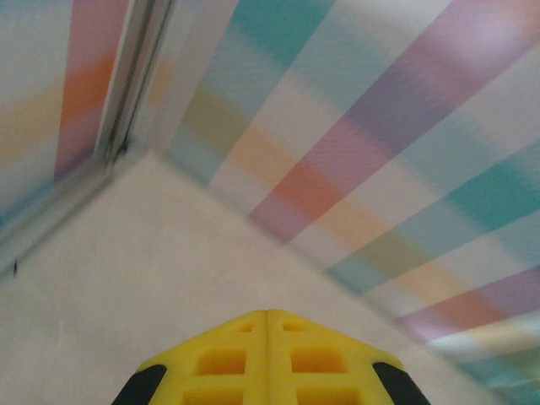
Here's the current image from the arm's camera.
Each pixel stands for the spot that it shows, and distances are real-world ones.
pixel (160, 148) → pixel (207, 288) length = 0.24 metres
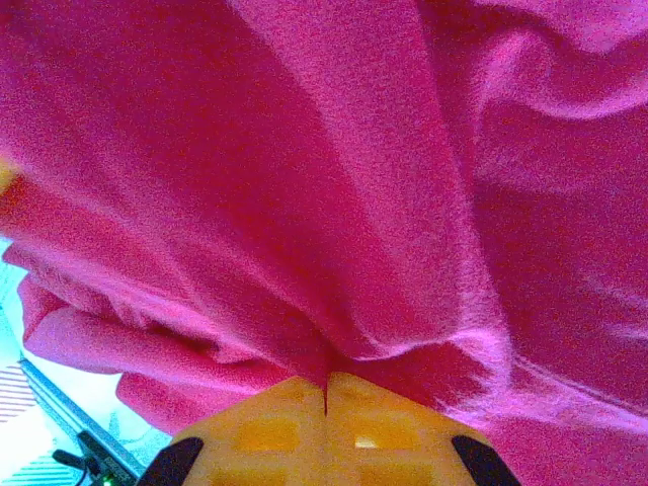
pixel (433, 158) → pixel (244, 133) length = 0.04 metres
